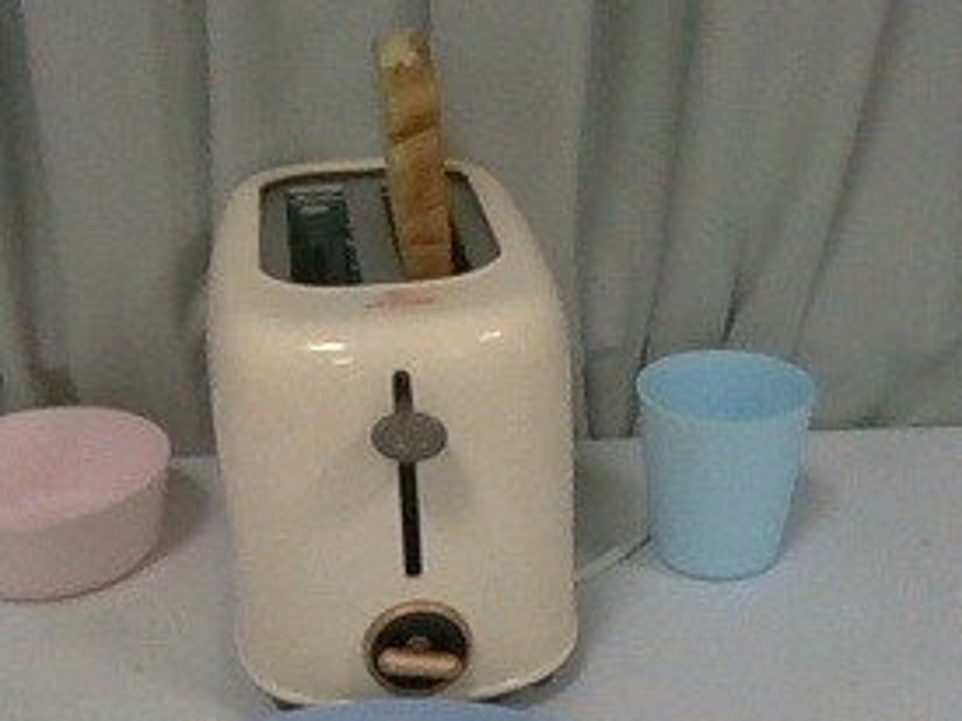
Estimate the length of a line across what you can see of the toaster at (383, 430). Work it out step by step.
Real span ~ 12.4 cm
Endpoints: (220, 434), (573, 427)
Span in the image = sqrt((573 - 220)**2 + (434 - 427)**2) = 353 px
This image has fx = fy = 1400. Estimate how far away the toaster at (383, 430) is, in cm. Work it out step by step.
Distance from the camera = focal length * real span / span in the image = 1400 * 12.4 / 353 = 49.2 cm
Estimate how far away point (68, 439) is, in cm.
68.6
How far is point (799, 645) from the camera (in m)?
0.575
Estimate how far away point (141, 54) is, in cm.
59.7
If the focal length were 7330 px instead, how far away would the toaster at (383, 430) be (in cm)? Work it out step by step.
Distance from the camera = focal length * real span / span in the image = 7330 * 12.4 / 353 = 257.5 cm
